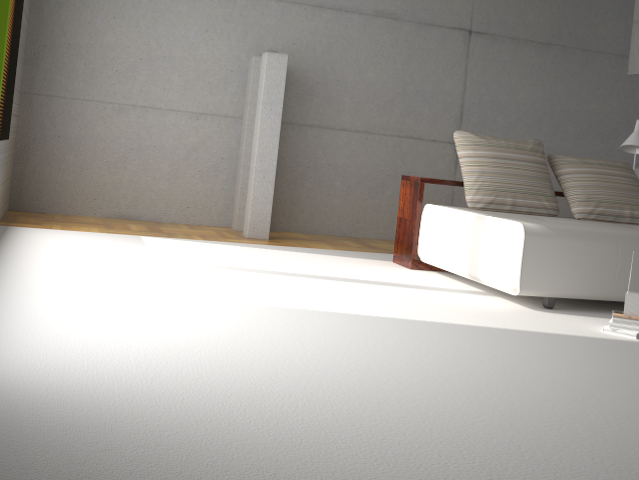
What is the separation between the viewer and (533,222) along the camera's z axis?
5606 mm

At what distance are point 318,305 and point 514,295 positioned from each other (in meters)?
1.78

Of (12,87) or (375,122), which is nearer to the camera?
(12,87)

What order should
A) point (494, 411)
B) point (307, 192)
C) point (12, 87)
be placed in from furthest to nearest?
point (307, 192)
point (12, 87)
point (494, 411)

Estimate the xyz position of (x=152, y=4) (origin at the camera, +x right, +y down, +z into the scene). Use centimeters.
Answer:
(-160, -226, 842)

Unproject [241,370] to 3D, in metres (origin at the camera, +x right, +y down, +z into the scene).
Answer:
(-0.28, 0.46, 3.25)

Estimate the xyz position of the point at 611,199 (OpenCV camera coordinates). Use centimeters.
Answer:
(228, -32, 685)

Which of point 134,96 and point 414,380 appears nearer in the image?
point 414,380

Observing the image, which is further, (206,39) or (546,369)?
(206,39)

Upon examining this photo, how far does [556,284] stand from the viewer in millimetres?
5420

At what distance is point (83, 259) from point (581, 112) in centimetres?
629

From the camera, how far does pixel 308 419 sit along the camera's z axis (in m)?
2.74

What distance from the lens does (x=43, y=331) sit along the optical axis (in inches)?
139

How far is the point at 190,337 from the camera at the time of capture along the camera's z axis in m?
3.69

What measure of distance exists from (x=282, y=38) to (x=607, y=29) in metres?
3.80

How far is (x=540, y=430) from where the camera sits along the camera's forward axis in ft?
9.38

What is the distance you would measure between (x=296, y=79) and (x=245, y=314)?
498 centimetres

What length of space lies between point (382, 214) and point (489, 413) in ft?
20.9

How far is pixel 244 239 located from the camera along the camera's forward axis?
309 inches

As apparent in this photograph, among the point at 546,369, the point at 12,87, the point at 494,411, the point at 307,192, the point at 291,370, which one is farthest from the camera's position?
the point at 307,192

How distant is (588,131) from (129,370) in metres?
7.88

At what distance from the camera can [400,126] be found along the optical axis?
30.3ft

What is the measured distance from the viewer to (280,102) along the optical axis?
25.9 feet
